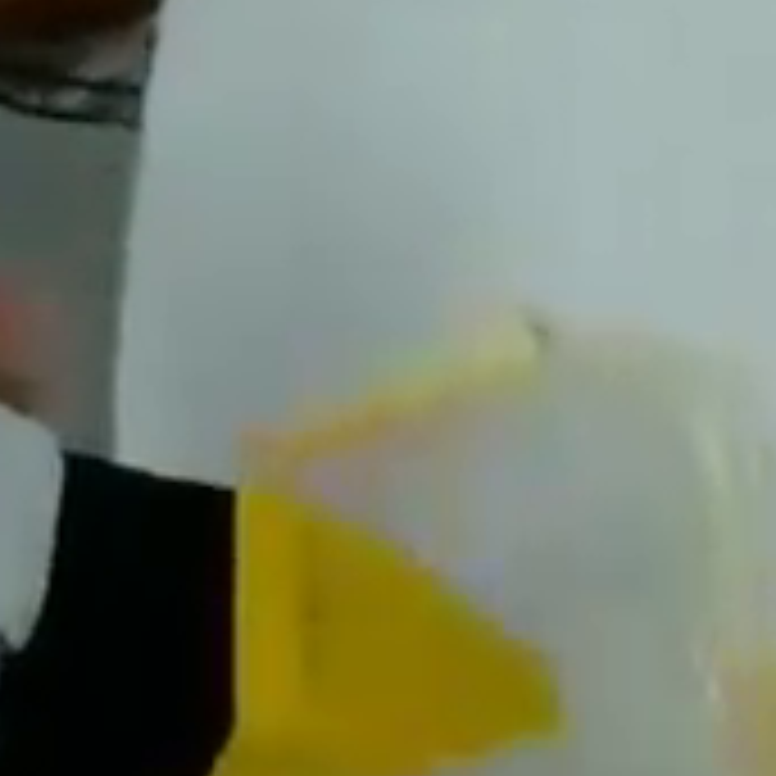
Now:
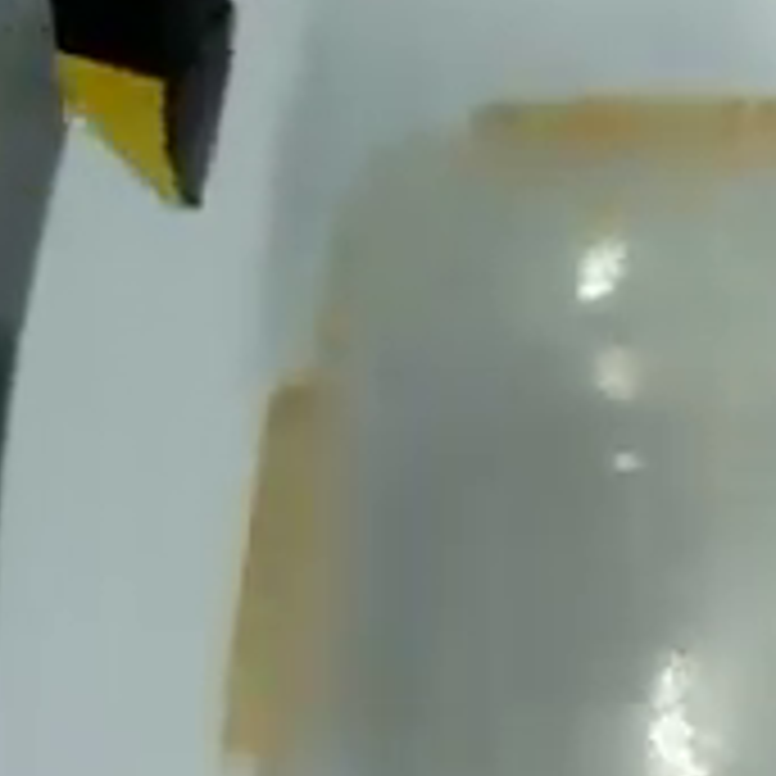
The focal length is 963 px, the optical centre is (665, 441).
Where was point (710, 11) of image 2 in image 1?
[674, 68]
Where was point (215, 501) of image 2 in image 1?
hidden
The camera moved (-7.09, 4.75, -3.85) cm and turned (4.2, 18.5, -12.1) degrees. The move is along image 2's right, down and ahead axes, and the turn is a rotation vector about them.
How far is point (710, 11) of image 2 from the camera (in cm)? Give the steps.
Match in image 1: (674, 68)
Lens distortion: too large to triangulate
Estimated depth ≈ 28.1 cm
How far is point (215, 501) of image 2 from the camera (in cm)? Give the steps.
Match in image 1: hidden, so can't triangulate
Estimated depth ≈ 21.5 cm
